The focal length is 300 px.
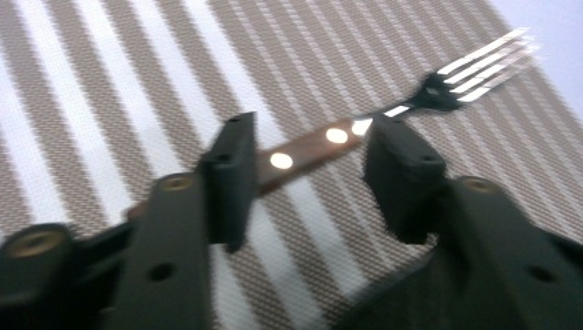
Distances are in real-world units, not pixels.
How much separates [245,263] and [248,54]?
0.311ft

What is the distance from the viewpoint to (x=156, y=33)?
0.451 ft

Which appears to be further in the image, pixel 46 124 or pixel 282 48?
pixel 282 48

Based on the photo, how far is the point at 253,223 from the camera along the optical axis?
4.73 inches

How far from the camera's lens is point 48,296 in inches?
2.05

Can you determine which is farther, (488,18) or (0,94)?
(488,18)

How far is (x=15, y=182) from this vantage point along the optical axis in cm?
11.1

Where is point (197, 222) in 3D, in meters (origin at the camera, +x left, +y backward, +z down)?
(0.021, -0.065, 0.012)

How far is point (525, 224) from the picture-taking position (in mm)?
65

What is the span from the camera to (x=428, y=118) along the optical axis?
14.8 cm

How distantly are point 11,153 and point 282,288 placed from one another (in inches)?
4.56

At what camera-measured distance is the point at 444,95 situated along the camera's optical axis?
0.151m

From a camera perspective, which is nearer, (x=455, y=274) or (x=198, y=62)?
(x=455, y=274)

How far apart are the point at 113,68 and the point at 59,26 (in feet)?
0.102

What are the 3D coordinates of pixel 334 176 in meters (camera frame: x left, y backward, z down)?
(-0.019, -0.131, 0.005)

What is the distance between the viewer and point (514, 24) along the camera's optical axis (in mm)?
178

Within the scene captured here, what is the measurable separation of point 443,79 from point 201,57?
12.2 centimetres

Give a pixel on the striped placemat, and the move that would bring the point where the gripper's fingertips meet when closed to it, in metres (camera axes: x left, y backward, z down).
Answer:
[102, 88], offset (0.085, -0.018, -0.028)

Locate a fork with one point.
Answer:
(388,110)
